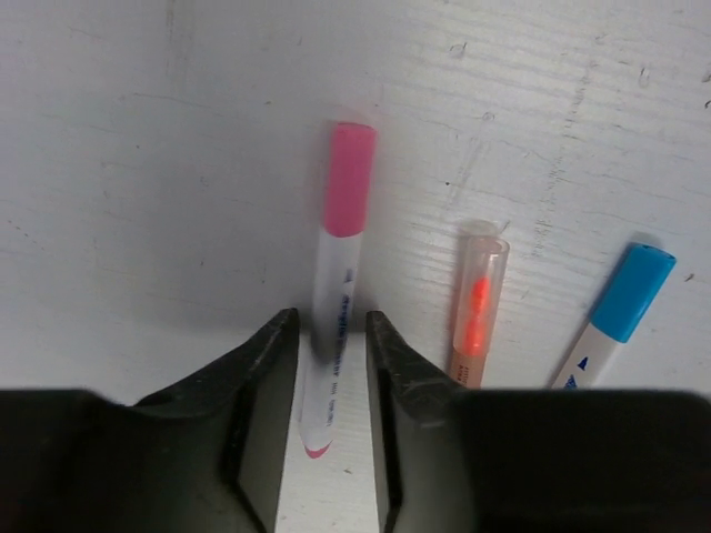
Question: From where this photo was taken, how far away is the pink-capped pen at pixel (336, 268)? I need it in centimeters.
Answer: Approx. 13.4 centimeters

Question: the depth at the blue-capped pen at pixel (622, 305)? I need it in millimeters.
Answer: Approx. 139 millimeters

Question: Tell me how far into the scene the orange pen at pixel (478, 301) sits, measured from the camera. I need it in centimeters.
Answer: Approx. 13.9 centimeters

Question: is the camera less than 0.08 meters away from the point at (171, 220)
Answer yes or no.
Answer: No

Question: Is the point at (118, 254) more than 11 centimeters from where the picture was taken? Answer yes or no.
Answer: Yes

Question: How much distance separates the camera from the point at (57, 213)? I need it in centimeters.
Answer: Approx. 13.5 centimeters

